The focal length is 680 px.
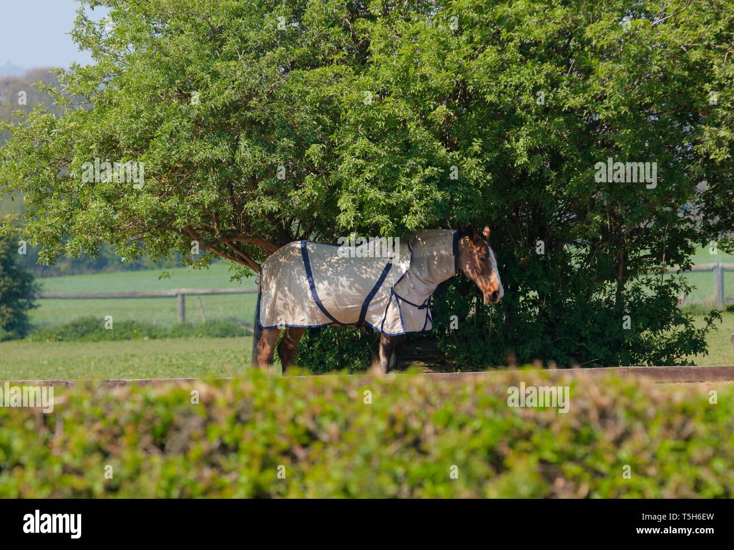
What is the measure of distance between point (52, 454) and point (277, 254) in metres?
5.37

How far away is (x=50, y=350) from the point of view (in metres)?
20.2

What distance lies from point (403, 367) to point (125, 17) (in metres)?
6.92

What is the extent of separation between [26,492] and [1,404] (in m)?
2.33

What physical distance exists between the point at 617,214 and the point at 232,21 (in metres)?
6.21

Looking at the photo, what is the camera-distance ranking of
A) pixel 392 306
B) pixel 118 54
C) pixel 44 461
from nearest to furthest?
pixel 44 461 → pixel 392 306 → pixel 118 54

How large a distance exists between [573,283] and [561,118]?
2926mm

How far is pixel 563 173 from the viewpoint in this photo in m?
9.21

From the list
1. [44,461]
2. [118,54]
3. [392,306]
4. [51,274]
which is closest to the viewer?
[44,461]

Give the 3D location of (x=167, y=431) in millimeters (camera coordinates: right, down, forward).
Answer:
(-1185, 930, 4053)

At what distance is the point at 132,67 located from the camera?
918cm

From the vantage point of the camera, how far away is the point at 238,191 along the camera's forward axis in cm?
932

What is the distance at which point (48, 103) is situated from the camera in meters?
10.9

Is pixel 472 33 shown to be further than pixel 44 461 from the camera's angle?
Yes

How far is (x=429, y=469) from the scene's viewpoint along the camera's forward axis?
12.2ft

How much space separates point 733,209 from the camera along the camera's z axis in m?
10.4

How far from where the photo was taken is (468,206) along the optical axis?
8.76 metres

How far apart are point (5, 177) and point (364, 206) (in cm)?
520

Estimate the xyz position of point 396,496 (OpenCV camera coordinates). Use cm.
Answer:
(16, 122, 376)

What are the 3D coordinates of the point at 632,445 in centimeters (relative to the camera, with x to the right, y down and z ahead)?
(154, 99, 395)

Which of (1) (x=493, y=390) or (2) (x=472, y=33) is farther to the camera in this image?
(2) (x=472, y=33)

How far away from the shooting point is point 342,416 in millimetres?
4020
